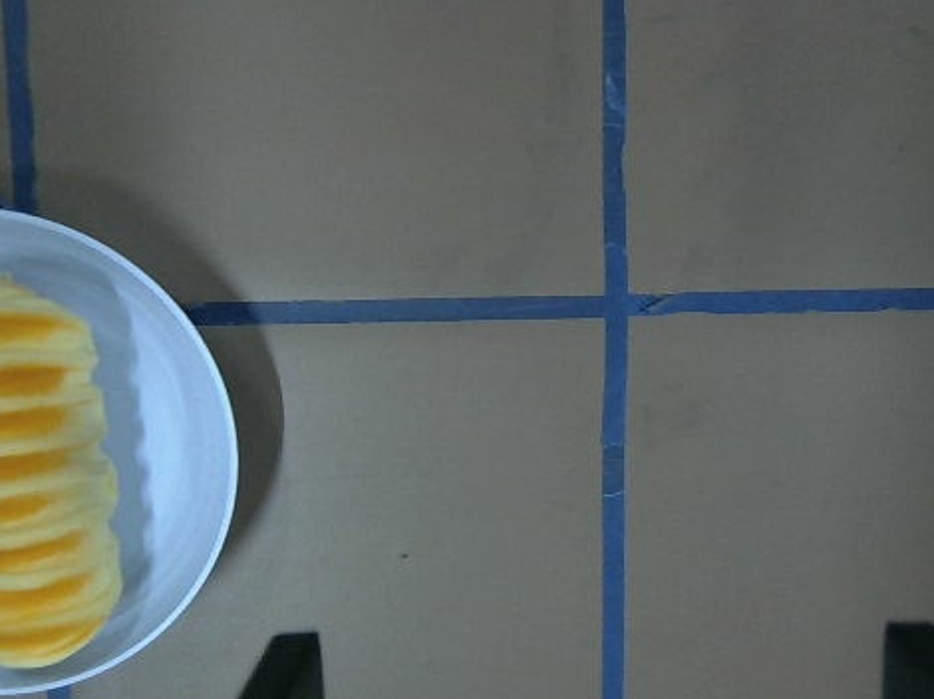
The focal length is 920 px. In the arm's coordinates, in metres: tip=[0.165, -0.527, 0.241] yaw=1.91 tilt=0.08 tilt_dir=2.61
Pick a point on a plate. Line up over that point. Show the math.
Plate: pixel (173, 435)
Going straight down, the gripper lands at: (525, 414)
Offset right in the image ≈ -0.150 m
Offset up in the image ≈ -0.004 m
Image right, in the arm's axes = (cos(yaw), sin(yaw)) = (cos(1.91), sin(1.91)) = (-0.333, 0.943)
Image up, in the arm's axes = (-sin(yaw), cos(yaw)) = (-0.943, -0.333)
Move = offset right × image right + offset up × image up = -0.150 × (-0.333, 0.943) + (-0.004) × (-0.943, -0.333) = (0.054, -0.140) m
New position = tip + move = (0.165, -0.527) + (0.054, -0.140) = (0.219, -0.667) m
Length of the move = √(0.054² + (-0.140)²) = 0.150 m
Lined up before the move (within 0.02 m)? 0.150 ≥ 0.02, so no
